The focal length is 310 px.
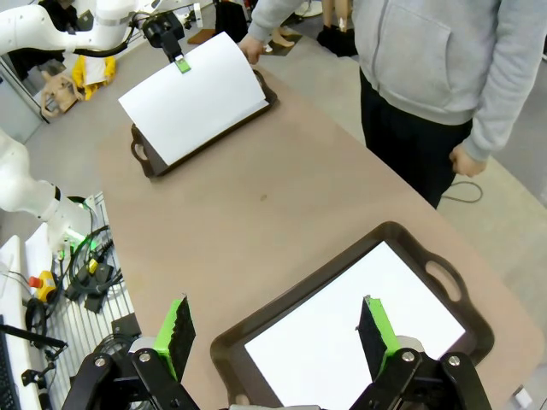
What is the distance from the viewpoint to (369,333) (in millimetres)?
117

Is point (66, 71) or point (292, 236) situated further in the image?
point (66, 71)

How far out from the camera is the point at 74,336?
732 millimetres

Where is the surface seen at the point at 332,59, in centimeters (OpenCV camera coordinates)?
(45.3, -124.2, 225.5)

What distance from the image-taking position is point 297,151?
0.672 meters

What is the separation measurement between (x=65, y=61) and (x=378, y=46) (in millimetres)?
4165

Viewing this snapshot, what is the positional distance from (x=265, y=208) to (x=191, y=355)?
0.320 metres

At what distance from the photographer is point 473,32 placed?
1.296 feet

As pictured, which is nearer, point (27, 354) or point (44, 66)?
point (27, 354)

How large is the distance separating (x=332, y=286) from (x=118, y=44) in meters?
0.785

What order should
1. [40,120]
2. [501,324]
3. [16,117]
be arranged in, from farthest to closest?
[40,120] > [16,117] > [501,324]

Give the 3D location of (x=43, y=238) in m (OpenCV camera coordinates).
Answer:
(-0.909, 0.099, 0.963)

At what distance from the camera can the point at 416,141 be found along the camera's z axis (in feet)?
2.302

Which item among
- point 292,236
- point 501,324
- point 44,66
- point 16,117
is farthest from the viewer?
point 16,117

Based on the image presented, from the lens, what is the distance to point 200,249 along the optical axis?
609 mm

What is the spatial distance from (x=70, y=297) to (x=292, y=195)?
73.5 cm

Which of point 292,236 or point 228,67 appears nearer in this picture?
point 292,236

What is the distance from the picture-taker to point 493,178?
56.43 inches

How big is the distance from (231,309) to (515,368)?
51.7 cm

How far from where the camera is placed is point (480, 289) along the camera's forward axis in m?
0.433

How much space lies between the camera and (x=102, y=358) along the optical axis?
0.283ft

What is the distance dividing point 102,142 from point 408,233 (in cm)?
95.0

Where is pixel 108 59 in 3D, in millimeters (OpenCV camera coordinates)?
(-2076, -1917, 3114)
